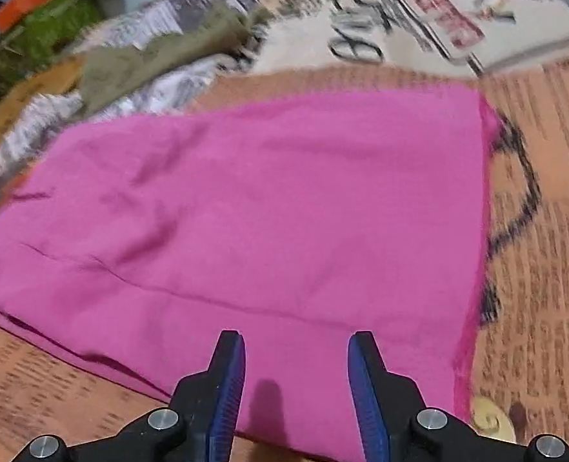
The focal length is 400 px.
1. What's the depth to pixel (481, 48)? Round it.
34 cm
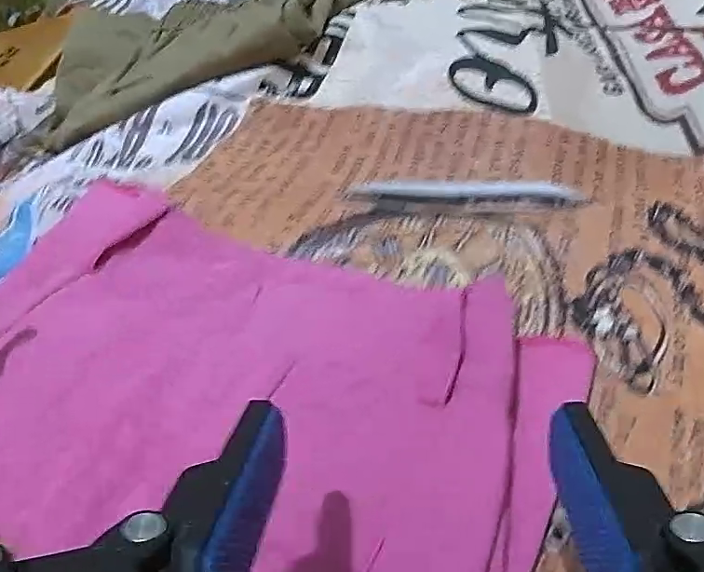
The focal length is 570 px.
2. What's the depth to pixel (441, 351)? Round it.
19 cm
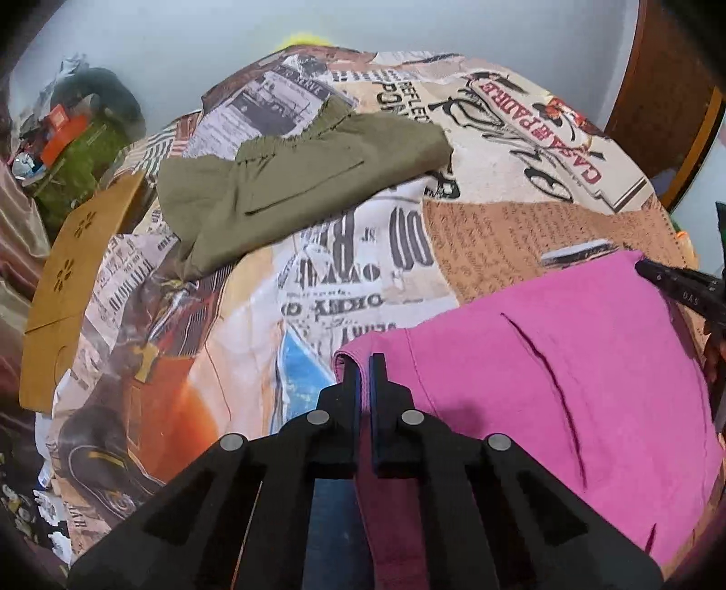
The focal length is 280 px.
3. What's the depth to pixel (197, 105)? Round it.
94 cm
